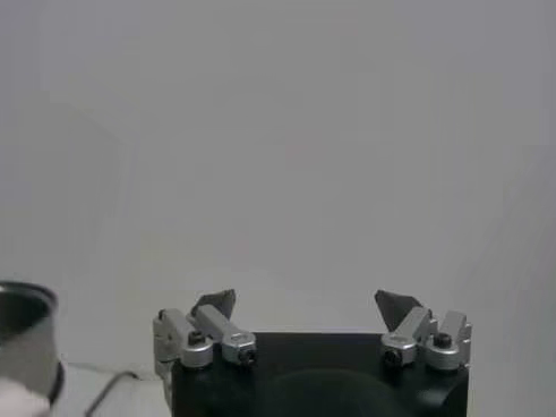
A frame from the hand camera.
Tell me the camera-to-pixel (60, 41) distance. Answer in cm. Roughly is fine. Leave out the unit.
62
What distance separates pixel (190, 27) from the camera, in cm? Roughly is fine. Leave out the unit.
52
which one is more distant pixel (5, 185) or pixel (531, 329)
pixel (5, 185)
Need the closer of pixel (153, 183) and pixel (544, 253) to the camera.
pixel (544, 253)
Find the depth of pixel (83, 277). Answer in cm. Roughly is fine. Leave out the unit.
65
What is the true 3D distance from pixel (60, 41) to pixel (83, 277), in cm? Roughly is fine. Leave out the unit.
40
